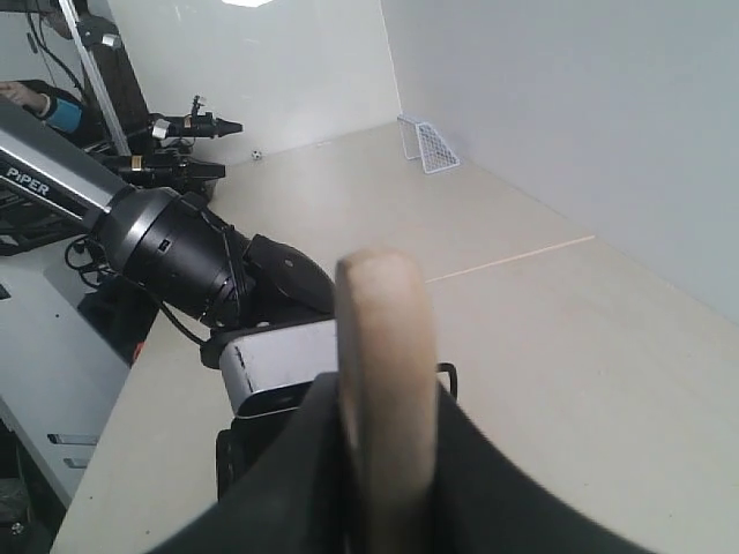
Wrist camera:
The spot at (568, 343) lies at roughly 634 millimetres from the camera.
The spot at (51, 204) and the grey link at (46, 173) sit about 16 millimetres from each other.
Measured from the camera, the grey link at (46, 173) is 291 millimetres away.
Comparing the spot at (51, 204) and the spot at (613, 431), the more distant object is the spot at (613, 431).
